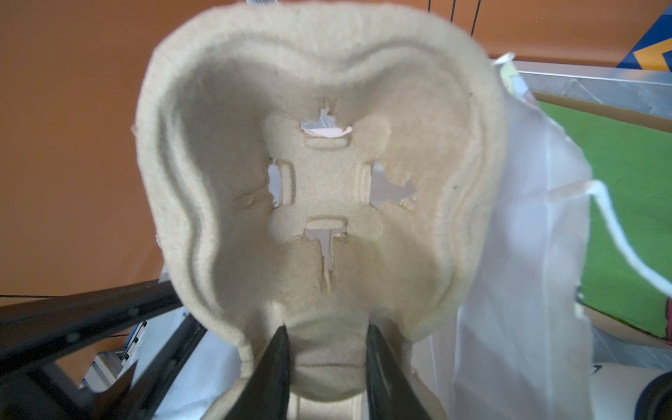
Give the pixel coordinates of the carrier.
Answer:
[327, 181]

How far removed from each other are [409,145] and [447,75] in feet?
0.09

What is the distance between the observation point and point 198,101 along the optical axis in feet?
0.21

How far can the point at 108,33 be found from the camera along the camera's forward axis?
1.095 feet

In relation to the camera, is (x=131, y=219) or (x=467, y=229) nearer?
(x=467, y=229)

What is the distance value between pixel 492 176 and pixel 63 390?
0.16 m

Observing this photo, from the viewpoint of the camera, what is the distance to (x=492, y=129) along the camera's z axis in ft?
0.21

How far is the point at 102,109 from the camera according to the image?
1.146 feet

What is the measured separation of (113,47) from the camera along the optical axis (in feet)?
1.12

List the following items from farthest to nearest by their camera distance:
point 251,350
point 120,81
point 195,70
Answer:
point 120,81
point 251,350
point 195,70

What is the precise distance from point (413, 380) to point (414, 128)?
0.253 feet

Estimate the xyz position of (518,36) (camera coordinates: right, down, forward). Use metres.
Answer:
(0.301, -0.248, 0.371)

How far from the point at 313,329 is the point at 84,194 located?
458 millimetres

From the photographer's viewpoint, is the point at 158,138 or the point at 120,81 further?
the point at 120,81

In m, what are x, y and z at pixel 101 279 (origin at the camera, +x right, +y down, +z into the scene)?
(-0.394, 0.121, 0.407)

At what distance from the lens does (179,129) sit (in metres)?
0.06

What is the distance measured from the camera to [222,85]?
0.07m

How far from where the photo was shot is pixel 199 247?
0.07 metres
